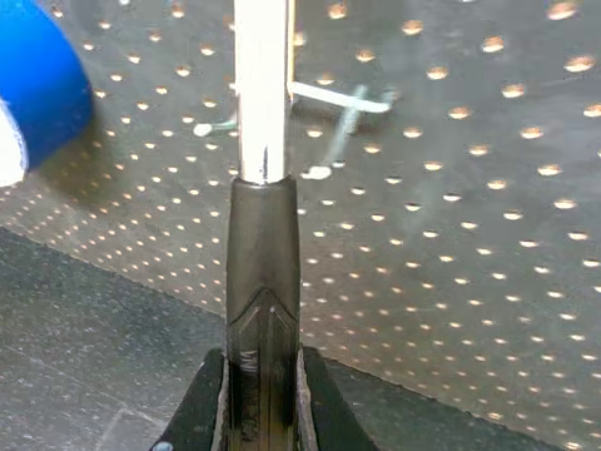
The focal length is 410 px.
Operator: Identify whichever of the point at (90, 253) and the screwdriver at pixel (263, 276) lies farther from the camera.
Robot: That would be the point at (90, 253).
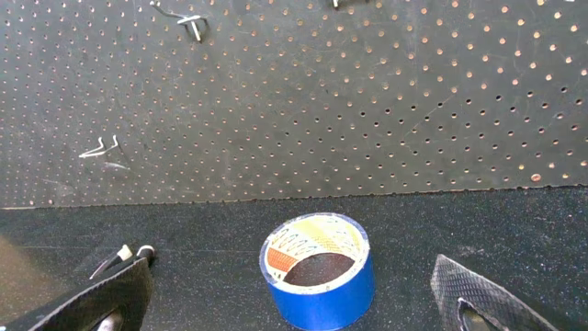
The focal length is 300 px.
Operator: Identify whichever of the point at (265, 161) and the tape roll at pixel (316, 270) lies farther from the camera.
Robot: That would be the point at (265, 161).
